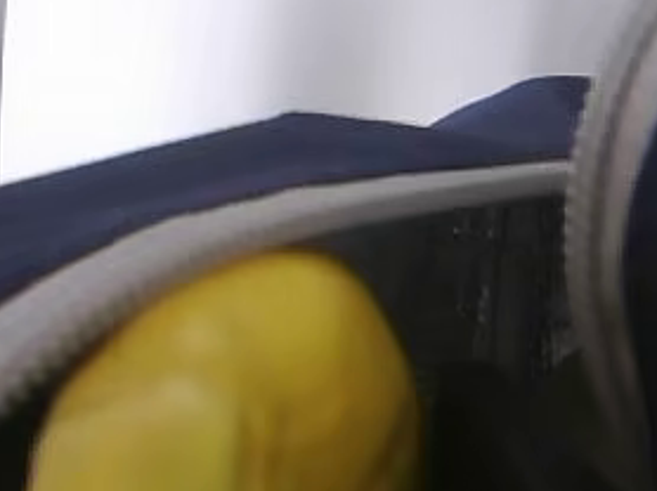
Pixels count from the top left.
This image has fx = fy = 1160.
i need the depth for the point at [256, 48]
[centimetres]
41.1 centimetres
How far is the point at [246, 20] from me, looking through this camera in centimetres?
41.5 centimetres
Which is nearest the camera out of the point at [254, 43] and the point at [83, 36]?
the point at [254, 43]
